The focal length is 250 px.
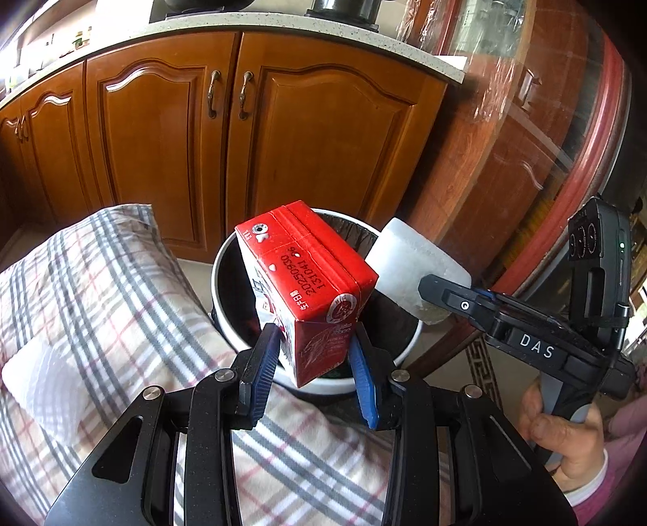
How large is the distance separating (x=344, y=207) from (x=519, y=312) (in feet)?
1.884

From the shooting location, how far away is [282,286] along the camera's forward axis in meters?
0.076

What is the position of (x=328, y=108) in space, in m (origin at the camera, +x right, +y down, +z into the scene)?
(0.037, -0.337, 0.456)

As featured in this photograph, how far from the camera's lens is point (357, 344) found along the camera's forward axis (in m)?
0.099

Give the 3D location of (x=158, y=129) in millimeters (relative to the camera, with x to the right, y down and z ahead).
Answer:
(-375, -335, 461)

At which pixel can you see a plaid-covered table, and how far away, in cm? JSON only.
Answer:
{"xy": [101, 291], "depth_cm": 17.8}

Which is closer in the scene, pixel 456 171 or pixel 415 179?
pixel 456 171

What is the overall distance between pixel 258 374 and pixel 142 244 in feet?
0.802

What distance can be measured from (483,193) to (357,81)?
14.07 inches

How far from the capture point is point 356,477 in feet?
0.409

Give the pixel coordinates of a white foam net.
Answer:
[45, 380]

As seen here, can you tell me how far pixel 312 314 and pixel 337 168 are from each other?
553 mm

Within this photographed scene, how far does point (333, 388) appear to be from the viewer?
16.6 cm

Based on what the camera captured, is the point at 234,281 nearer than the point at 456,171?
Yes

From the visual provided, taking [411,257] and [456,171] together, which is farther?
[456,171]

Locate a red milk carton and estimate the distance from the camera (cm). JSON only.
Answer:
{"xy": [311, 279], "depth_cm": 7.7}

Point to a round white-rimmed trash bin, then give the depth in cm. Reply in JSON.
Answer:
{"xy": [220, 259], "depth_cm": 21.6}

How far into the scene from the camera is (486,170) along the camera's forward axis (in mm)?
394

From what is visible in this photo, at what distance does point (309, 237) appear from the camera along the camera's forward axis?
87 millimetres

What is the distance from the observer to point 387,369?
8.2 centimetres

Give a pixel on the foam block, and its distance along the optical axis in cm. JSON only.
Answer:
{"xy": [413, 267], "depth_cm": 16.4}

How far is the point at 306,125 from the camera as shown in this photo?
48.7cm
